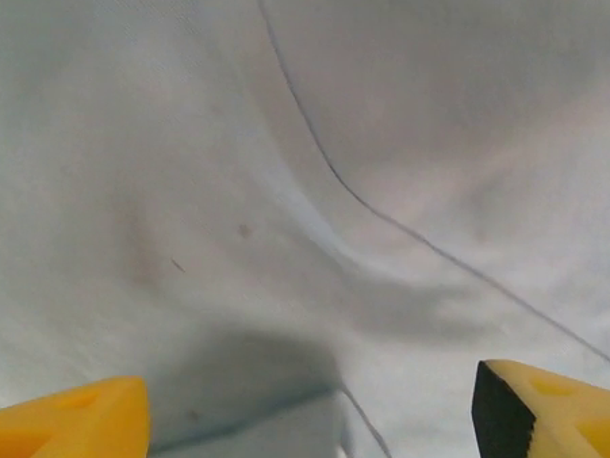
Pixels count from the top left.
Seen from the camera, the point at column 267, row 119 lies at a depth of one hundred six millimetres.
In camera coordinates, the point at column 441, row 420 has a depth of one hundred thirty-seven millimetres.
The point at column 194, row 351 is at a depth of one hundred twenty millimetres.
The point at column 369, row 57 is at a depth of one hundred six millimetres.
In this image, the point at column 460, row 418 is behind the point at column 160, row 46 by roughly forty millimetres.
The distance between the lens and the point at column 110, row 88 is ninety-nine millimetres.
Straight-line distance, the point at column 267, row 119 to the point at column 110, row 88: thirty-one millimetres.
